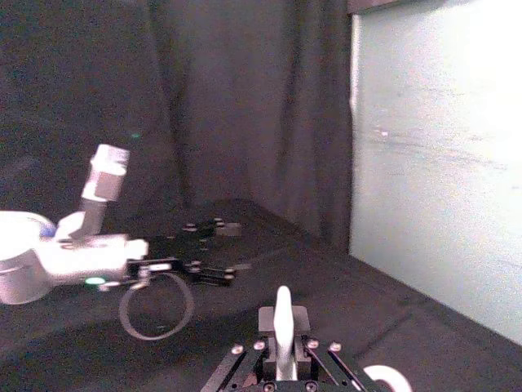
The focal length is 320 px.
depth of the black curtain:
83 cm
